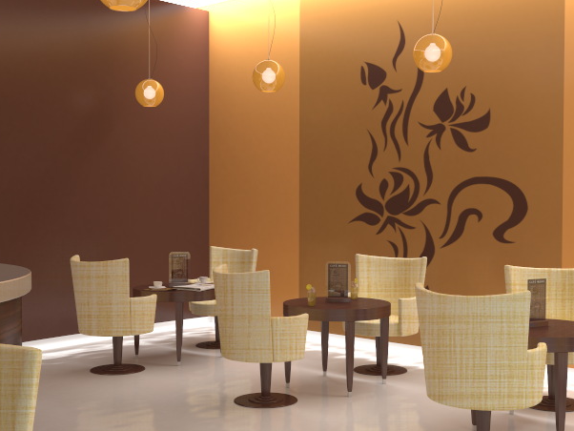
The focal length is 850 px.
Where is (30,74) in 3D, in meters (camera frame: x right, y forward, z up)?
(-2.53, 8.51, 1.39)

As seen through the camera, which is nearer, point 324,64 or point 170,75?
point 324,64

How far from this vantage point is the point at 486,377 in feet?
15.0

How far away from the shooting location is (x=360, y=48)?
864cm

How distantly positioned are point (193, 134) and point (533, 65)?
4.35 metres

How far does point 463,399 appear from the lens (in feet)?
15.2

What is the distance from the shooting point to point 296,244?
30.5ft

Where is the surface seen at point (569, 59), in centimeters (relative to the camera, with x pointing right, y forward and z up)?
(238, 704, 131)

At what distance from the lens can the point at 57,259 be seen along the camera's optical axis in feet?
28.8

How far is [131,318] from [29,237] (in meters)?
1.87

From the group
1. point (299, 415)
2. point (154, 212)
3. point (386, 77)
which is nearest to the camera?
point (299, 415)

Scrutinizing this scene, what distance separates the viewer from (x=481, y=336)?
456 cm

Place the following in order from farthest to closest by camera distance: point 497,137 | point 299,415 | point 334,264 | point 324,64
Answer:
point 324,64 → point 497,137 → point 334,264 → point 299,415

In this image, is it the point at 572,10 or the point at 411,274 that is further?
the point at 411,274

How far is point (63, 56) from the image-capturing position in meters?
8.82

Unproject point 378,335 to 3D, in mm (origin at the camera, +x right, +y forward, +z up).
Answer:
(780, 7202, -1025)

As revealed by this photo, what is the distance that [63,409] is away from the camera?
6.12 m

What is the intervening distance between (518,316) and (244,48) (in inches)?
241

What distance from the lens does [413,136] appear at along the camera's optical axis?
818 cm

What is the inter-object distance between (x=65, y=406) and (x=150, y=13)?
505cm

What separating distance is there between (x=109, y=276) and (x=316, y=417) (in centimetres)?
232

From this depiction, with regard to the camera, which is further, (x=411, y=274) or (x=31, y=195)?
(x=31, y=195)

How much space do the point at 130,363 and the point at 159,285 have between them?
77 cm
